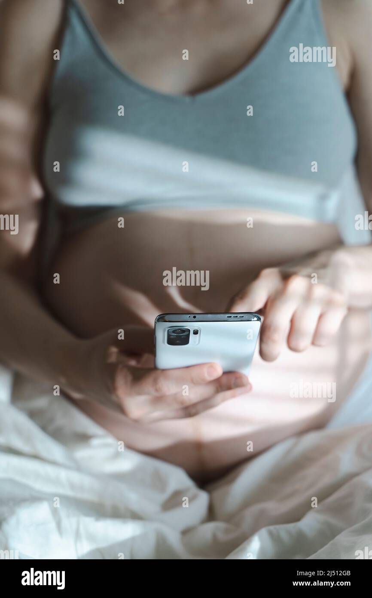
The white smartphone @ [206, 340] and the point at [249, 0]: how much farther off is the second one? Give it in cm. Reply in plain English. 17 cm, approximately.
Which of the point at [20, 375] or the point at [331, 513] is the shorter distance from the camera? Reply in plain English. I'd say the point at [331, 513].
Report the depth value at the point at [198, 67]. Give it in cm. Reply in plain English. Roughly 70 cm from the viewpoint.
